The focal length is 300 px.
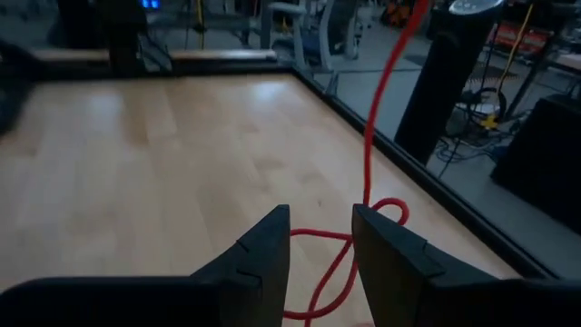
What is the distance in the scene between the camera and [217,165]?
1.318ft

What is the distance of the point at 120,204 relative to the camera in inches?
12.74

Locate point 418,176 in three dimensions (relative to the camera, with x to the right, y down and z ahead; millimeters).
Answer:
(182, 18, 429)

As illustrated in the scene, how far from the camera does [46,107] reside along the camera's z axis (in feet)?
1.511

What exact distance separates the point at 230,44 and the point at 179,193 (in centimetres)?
306.6

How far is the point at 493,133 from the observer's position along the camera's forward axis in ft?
7.170

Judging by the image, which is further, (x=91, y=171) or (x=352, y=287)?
(x=91, y=171)

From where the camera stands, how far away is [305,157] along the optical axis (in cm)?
44.7

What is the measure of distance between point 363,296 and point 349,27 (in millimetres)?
2046

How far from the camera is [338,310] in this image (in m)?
0.261

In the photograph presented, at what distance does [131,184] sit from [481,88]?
2.741 metres

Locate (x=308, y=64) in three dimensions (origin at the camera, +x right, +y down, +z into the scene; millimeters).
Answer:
(106, -703, 2081)

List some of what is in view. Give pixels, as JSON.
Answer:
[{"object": "cord", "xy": [368, 154]}]

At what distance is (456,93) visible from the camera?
2.951 ft

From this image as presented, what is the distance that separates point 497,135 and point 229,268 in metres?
2.610

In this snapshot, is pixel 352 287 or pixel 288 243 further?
pixel 352 287

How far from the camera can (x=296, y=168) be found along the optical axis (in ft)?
1.387
